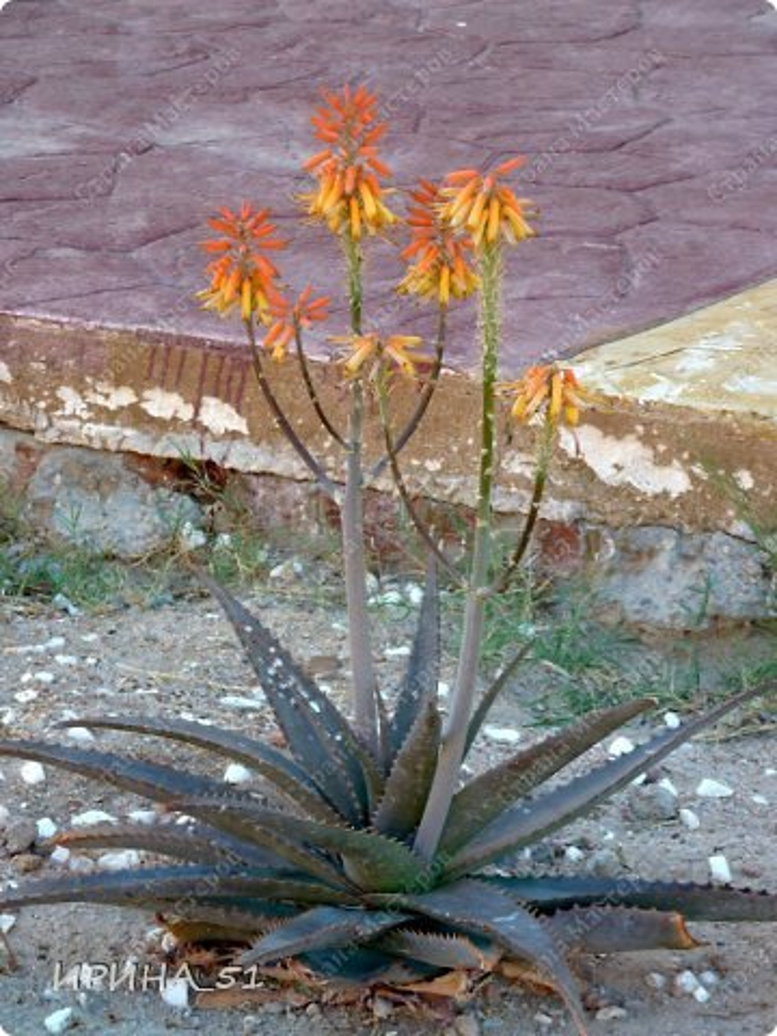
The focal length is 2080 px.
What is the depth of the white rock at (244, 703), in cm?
340.6
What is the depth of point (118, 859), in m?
2.918
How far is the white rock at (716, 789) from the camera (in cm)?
313.6
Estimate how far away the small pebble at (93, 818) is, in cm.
302.4
